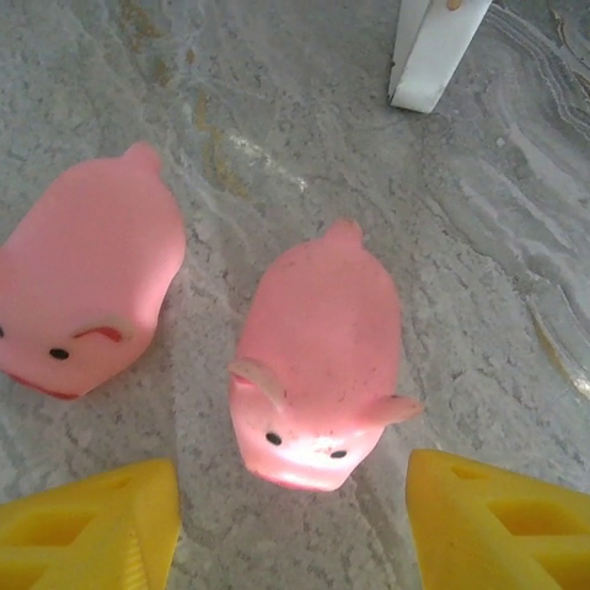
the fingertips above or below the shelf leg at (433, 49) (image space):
Below
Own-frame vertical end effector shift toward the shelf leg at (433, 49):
Up
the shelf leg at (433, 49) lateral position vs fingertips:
3.3 cm to the right
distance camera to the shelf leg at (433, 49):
10.9 cm
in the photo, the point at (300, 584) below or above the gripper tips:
Below
